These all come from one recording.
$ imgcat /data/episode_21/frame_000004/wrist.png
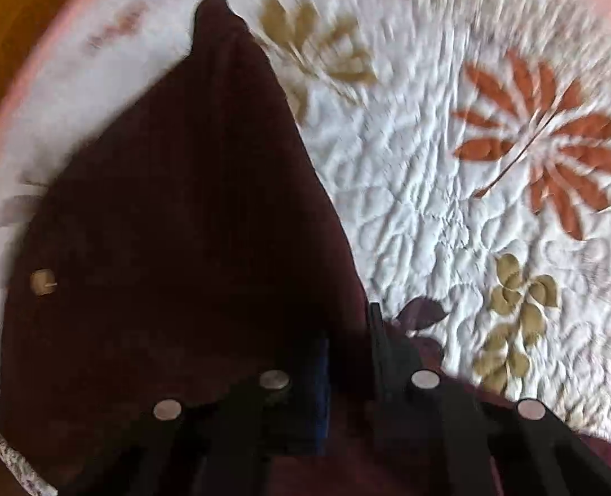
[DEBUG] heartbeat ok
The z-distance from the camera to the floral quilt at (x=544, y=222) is 19.8 centimetres.
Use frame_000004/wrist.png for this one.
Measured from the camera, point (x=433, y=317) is 19.5 centimetres away.
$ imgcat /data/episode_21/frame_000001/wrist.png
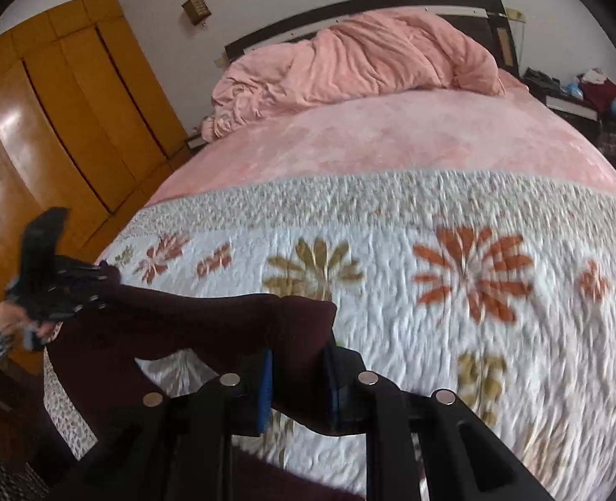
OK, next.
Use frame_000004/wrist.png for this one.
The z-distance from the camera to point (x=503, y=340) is 19.0 centimetres.
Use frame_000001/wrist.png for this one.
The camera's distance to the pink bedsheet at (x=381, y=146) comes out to 57.3 centimetres.
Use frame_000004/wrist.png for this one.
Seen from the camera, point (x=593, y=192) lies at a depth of 19.7 centimetres.
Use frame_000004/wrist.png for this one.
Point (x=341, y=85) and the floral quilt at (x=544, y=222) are 17.2 centimetres apart.
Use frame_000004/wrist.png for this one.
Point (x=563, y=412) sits 17.7 centimetres from the camera.
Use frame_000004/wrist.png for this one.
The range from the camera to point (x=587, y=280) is 18.9 centimetres.
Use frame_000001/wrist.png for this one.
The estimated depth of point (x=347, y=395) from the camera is 7.1 centimetres.
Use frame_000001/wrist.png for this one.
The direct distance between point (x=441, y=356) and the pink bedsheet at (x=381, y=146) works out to 50.8 centimetres.
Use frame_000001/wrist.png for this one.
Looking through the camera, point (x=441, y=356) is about 21.5 centimetres away.
